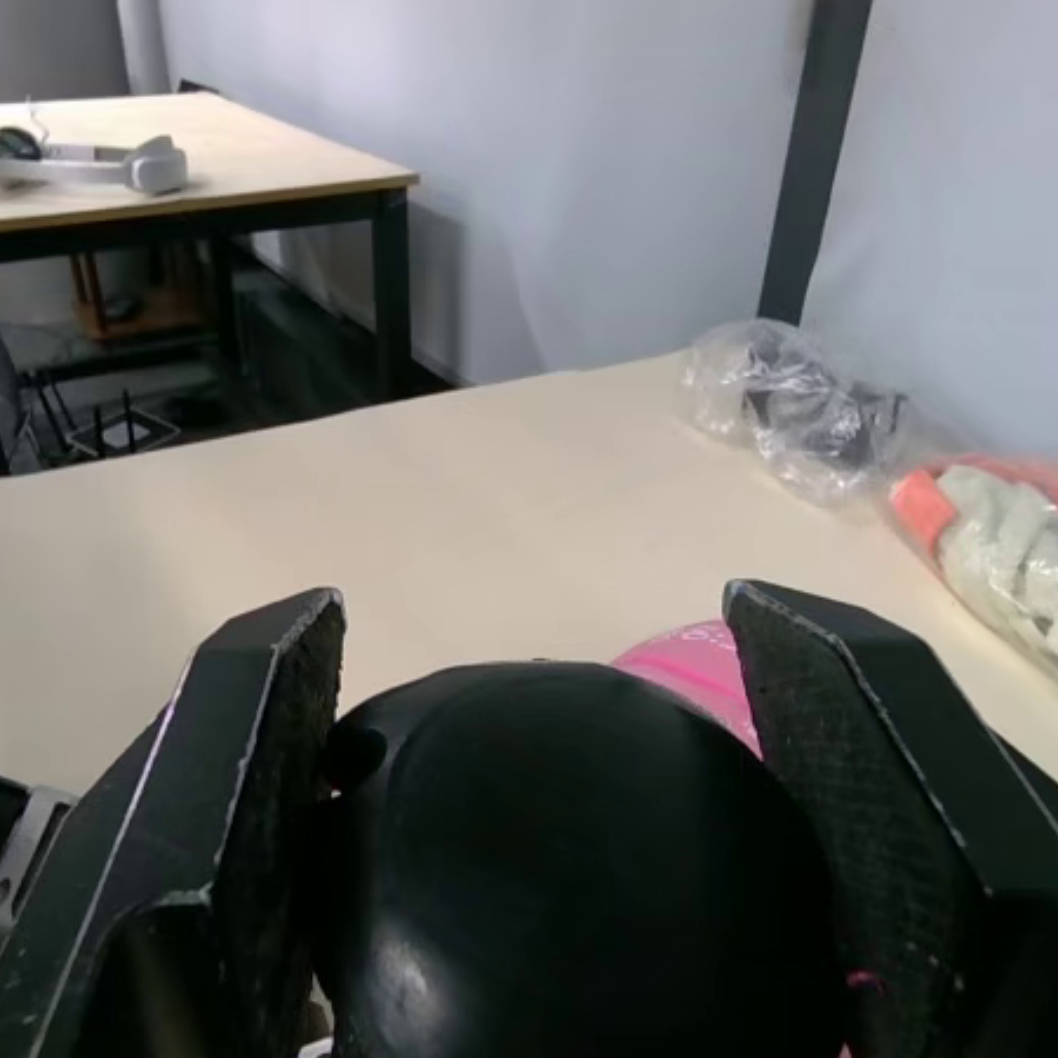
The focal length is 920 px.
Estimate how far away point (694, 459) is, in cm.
78.7
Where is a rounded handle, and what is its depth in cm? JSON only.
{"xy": [574, 906], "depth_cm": 6.6}
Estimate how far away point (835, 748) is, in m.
0.074
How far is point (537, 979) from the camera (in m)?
0.062
